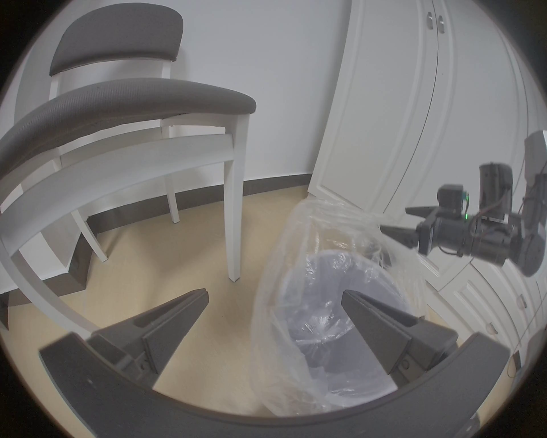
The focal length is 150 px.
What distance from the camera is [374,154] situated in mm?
478

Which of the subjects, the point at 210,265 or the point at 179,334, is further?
the point at 210,265

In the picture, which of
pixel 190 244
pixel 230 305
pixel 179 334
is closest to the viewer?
pixel 179 334

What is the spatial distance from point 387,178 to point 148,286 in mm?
884

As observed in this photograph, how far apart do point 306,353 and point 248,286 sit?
24.1 cm

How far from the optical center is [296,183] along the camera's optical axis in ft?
3.439

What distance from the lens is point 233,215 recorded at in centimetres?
27.3

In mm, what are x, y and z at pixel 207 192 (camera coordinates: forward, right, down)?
(672, -319, -132)

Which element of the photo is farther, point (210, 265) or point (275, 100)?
point (275, 100)

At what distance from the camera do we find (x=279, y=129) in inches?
27.86

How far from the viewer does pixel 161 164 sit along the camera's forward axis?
0.419ft

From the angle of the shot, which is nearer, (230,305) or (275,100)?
(230,305)

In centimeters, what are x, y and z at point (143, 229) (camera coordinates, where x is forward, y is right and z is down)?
(49.0, -54.1, 3.9)

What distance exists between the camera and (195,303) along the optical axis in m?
0.077

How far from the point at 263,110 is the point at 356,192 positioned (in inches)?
22.45

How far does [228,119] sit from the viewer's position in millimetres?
182

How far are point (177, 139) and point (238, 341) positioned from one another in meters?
0.404

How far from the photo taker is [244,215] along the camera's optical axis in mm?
691

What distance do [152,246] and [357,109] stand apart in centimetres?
95.4

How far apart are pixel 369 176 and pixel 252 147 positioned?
55.4 cm

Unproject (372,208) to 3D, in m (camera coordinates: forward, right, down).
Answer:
(0.547, 0.417, -0.048)

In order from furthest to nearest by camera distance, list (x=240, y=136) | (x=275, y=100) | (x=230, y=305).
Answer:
(x=275, y=100), (x=230, y=305), (x=240, y=136)

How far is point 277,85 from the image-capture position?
54.7 centimetres
